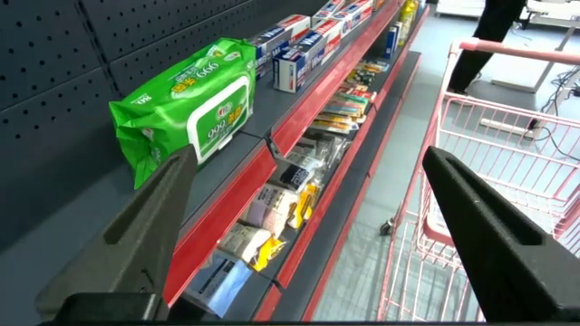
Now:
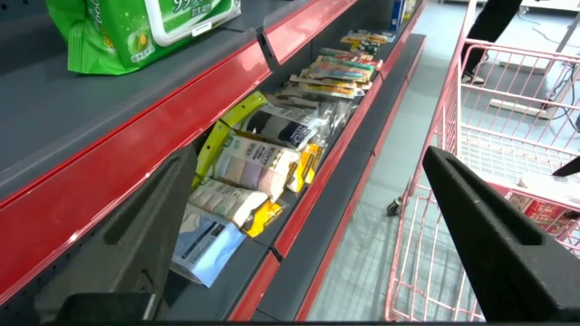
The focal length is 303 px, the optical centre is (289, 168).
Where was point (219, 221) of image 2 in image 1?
[230, 258]
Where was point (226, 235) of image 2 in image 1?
[235, 271]
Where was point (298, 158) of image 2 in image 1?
[297, 199]
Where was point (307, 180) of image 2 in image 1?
[305, 217]
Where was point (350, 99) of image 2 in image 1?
[345, 134]
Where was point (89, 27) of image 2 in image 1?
[149, 160]
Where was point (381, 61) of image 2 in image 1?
[374, 93]
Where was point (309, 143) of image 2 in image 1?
[307, 184]
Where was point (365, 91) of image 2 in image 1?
[359, 125]
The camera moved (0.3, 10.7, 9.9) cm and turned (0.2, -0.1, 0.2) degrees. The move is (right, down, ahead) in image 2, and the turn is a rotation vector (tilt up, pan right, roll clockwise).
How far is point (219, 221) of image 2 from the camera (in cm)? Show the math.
In image 1: (230, 258)
Lens distortion: small
Without the rotation = (230, 258) rotated by (-0.2, 0.1, -0.2) degrees = (231, 259)
Shift in y = 259 - 221 = 38 px
Pixels from centre = 259 - 168 = 91 px
Depth = (focal length × move down - pixels from centre × move ahead) / shift = (303 × 10.7 - 91 × 9.9) / 38 = (3242.1 - 900.9) / 38 = 2341.2 / 38 = 61.6 cm
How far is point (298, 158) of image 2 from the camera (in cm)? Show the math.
In image 1: (297, 199)
Lens distortion: small
Without the rotation = (297, 199) rotated by (-0.2, 0.1, -0.2) degrees = (298, 200)
Shift in y = 200 - 158 = 42 px
Pixels from centre = 200 - 168 = 32 px
Depth = (focal length × move down - pixels from centre × move ahead) / shift = (303 × 10.7 - 32 × 9.9) / 42 = (3242.1 - 316.8) / 42 = 2925.3 / 42 = 69.7 cm
